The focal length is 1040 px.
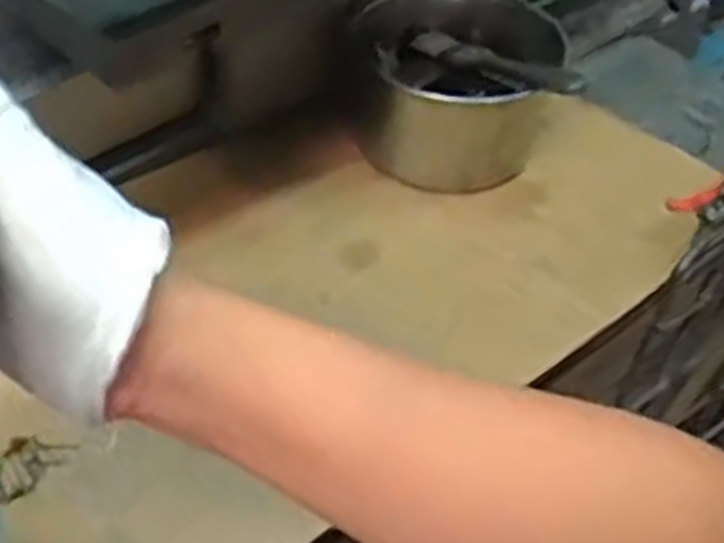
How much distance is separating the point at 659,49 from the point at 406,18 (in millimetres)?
291

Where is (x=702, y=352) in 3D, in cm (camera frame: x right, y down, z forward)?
(27.5, 6.5, 88.2)

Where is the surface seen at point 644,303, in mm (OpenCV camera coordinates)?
(174, 20, 667)

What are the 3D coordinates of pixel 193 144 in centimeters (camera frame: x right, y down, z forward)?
(-11.8, -8.9, 71.5)

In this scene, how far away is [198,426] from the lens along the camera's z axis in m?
0.322

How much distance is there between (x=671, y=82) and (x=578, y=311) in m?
0.319

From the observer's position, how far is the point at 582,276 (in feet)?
2.288

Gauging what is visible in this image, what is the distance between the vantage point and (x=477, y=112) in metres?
0.694

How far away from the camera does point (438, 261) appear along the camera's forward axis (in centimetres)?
70.1

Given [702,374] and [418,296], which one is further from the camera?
[702,374]

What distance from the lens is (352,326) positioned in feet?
2.125

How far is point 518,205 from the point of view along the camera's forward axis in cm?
76.0

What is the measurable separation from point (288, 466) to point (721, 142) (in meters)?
0.611

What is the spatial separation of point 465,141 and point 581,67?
0.277 meters

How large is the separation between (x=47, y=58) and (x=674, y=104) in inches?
20.43

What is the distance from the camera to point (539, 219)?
75.1 centimetres

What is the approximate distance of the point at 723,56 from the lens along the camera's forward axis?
1.210 metres

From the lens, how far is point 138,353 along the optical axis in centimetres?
30.4

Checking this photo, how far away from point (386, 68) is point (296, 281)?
0.609 feet
